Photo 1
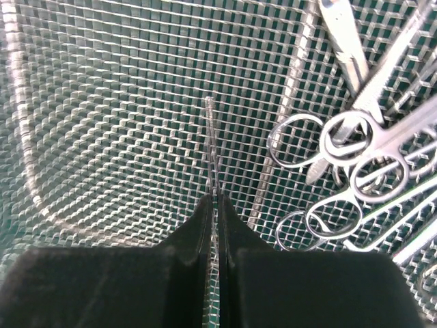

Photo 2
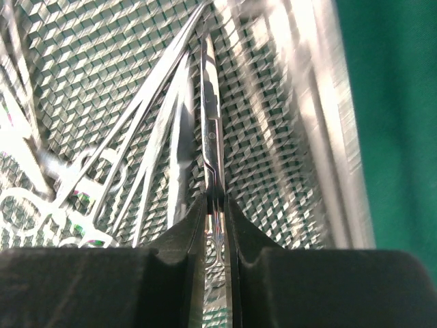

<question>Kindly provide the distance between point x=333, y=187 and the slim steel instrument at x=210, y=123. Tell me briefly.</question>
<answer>My estimate is 8.1 cm.</answer>
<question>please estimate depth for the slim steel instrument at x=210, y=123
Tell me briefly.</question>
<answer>Around 12.5 cm.</answer>
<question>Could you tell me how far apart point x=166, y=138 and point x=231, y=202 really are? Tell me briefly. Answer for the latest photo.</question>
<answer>Around 4.7 cm.</answer>
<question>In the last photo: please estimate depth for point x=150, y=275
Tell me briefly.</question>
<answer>Looks like 3.3 cm.</answer>
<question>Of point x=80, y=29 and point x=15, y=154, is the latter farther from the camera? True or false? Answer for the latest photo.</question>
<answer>true</answer>
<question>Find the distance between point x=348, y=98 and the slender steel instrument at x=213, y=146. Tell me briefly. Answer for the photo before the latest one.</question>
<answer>The distance is about 7.6 cm.</answer>
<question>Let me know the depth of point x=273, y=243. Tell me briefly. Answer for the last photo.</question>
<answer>Approximately 8.4 cm.</answer>
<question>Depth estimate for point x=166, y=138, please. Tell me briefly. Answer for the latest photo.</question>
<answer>13.9 cm from the camera.</answer>
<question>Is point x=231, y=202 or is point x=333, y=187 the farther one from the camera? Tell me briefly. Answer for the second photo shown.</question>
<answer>Point x=333, y=187.</answer>
